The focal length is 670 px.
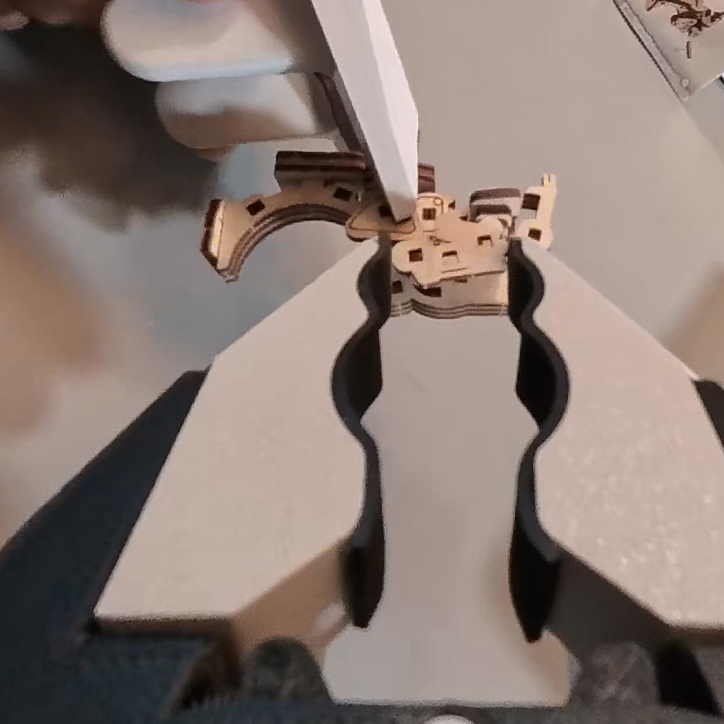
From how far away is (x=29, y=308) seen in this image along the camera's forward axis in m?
0.180

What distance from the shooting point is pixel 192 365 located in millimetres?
195

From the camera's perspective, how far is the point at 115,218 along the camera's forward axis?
19.7 cm

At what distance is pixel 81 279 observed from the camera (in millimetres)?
188

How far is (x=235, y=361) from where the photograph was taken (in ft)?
0.327

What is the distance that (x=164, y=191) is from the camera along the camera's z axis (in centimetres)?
20.7
